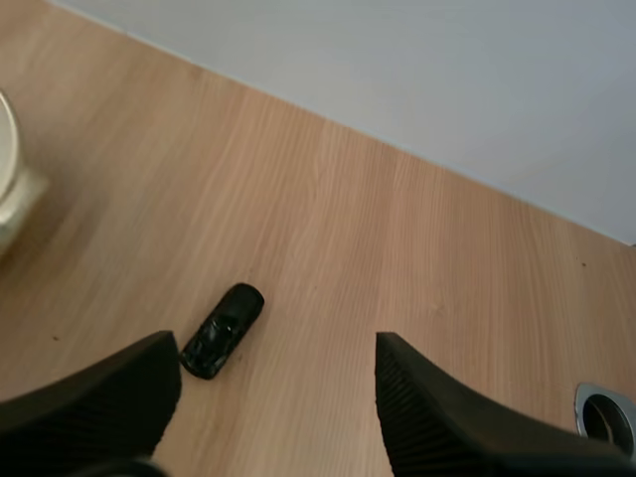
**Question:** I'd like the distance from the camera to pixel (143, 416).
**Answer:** The camera is 99 mm from pixel (143, 416).

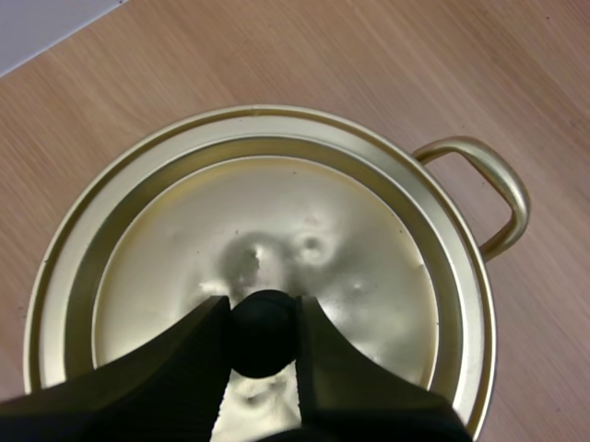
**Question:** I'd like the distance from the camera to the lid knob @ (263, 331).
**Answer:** The camera is 115 mm from the lid knob @ (263, 331).

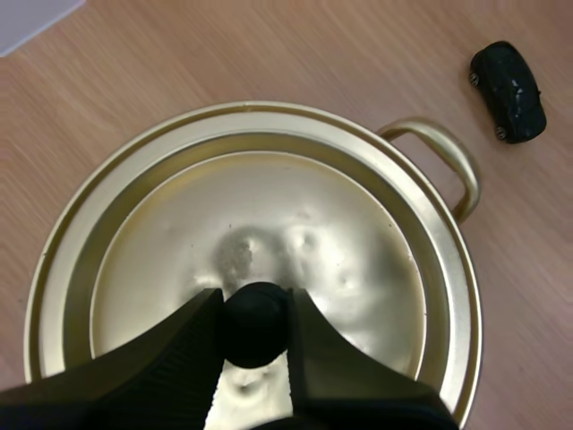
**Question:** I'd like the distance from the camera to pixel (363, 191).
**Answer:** The camera is 150 mm from pixel (363, 191).

